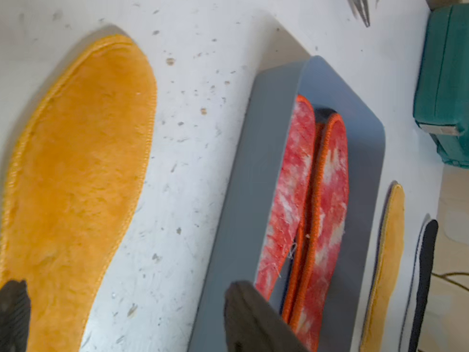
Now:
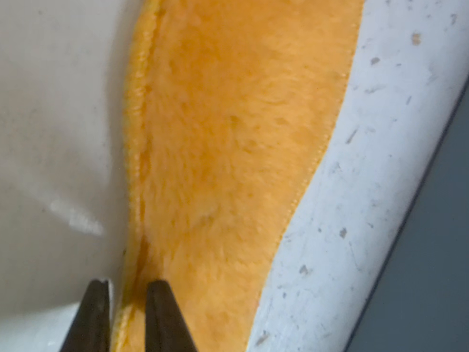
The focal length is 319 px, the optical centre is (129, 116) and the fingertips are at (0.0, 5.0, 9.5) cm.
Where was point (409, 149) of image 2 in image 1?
[213, 175]
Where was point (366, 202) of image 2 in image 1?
[191, 210]
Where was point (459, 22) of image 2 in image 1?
[228, 101]
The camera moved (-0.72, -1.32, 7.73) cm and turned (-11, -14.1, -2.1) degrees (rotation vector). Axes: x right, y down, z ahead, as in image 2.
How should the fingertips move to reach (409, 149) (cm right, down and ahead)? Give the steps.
Match in image 1: (213, 175)
Lens distortion: small
Without the rotation = (213, 175) rotated by (11, 14.1, 2.1) degrees = (301, 120)
Parallax in x = 301 - 409 = -108 px
Pixels from centre = 301 - 129 = 172 px
Depth = (focal length * move right - pixels from centre * move ahead) / parallax = (319 * (-0.72) - 172 * 7.73) / (-108) = (-229.68 - 1329.56) / (-108) = -1559.24 / (-108) = 14.4 cm
Right of the camera = (x - centre x) * depth / focal length = (409 - 129) * 14.4 / 319 = 12.6 cm
Down from the camera = (y - centre y) * depth / focal length = (149 - 116) * 14.4 / 319 = 1.5 cm
Offset = (right, down, depth) - fingertips = (12.6, 1.5, 14.4) - (0.0, 5.0, 9.5) = (12.6, -3.5, 4.9) cm
Between the fingers? no
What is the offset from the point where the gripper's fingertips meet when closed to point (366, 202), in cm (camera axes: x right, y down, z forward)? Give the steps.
Match in image 1: (191, 210)
Lens distortion: small
Without the rotation = (191, 210) rotated by (11, 14.1, 2.1) degrees = (272, 155)
Parallax in x = 272 - 366 = -94 px
Pixels from centre = 272 - 129 = 143 px
Depth = (focal length * move right - pixels from centre * move ahead) / parallax = (319 * (-0.72) - 143 * 7.73) / (-94) = (-229.68 - 1105.39) / (-94) = -1335.07 / (-94) = 14.2 cm
Right of the camera ≈ 10.6 cm
Down from the camera ≈ 3.7 cm
Offset = (right, down, depth) - fingertips = (10.6, 3.7, 14.2) - (0.0, 5.0, 9.5) = (10.6, -1.3, 4.7) cm
Between the fingers? no
